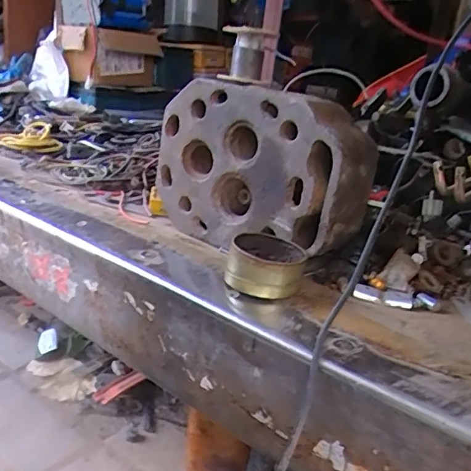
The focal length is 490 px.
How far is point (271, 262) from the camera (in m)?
0.41
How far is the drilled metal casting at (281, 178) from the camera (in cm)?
49.9
